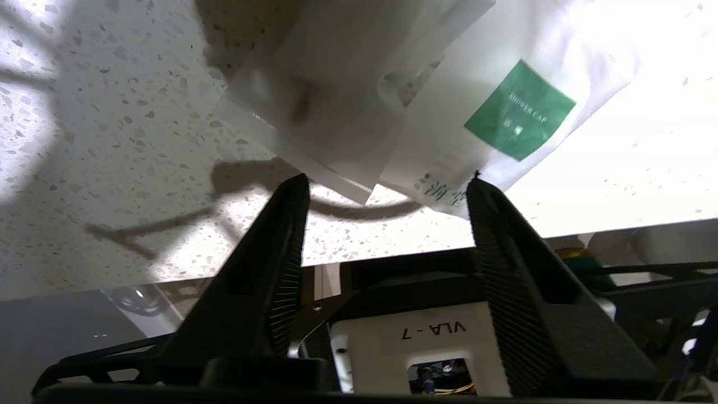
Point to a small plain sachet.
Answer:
(319, 107)

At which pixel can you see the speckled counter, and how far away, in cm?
(113, 140), 14.9 cm

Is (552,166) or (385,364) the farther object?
(385,364)

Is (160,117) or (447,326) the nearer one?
(160,117)

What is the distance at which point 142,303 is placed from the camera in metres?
0.629

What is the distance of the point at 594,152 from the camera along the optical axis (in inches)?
6.77

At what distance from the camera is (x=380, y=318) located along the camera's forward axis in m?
0.375

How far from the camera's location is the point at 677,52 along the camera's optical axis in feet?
0.473

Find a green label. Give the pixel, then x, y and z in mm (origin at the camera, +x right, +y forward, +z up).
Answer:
[505, 111], at (51, 127, 33)

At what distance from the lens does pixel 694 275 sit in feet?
1.197

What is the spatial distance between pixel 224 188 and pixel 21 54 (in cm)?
8.2

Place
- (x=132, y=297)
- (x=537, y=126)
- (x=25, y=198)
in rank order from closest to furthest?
(x=537, y=126) < (x=25, y=198) < (x=132, y=297)

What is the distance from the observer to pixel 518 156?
0.139 meters

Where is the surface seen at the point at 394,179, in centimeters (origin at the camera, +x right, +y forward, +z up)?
(1.4, 14.8, 1.0)

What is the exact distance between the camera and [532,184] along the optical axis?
0.183 m

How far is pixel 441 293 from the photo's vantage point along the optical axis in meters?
0.393

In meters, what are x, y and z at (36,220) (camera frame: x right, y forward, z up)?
(-0.155, 0.174, -0.008)

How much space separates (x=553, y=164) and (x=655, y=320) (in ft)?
1.070

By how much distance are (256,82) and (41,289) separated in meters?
0.188

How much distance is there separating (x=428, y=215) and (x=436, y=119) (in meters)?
0.073
